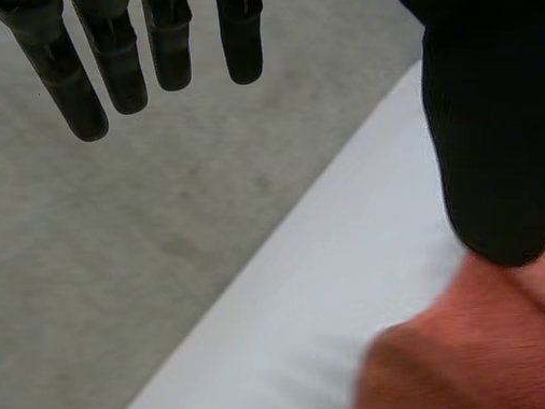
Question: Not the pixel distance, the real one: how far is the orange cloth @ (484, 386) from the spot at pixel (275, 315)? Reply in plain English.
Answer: The distance of the orange cloth @ (484, 386) from the spot at pixel (275, 315) is about 26.4 cm.

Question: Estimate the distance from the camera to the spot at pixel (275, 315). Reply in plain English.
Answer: Along the camera's viewing axis, the spot at pixel (275, 315) is 46.1 cm out.

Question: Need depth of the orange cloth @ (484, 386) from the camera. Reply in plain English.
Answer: From the viewpoint of this photo, the orange cloth @ (484, 386) is 22.1 cm away.

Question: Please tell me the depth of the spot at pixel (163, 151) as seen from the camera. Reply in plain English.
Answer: By my estimate, the spot at pixel (163, 151) is 65.9 cm from the camera.

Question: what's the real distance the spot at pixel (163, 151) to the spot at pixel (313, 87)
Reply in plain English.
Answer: The spot at pixel (163, 151) and the spot at pixel (313, 87) are 31.5 cm apart.

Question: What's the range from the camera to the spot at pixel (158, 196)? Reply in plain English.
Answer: By my estimate, the spot at pixel (158, 196) is 64.7 cm from the camera.

